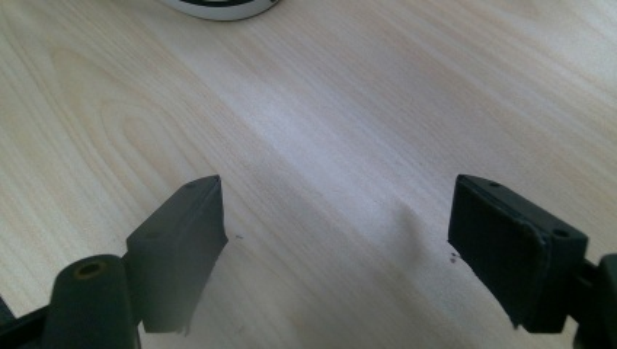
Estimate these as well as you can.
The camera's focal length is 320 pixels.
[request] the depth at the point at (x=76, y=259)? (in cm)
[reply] Maybe 11.8 cm.
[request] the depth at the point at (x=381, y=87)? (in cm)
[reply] Maybe 13.5 cm.
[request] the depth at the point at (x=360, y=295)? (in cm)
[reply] Maybe 11.4 cm.
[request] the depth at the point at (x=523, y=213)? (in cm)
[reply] Maybe 7.0 cm.
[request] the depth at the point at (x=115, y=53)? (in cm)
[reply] Maybe 14.0 cm.
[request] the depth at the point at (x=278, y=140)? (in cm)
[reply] Maybe 12.9 cm.
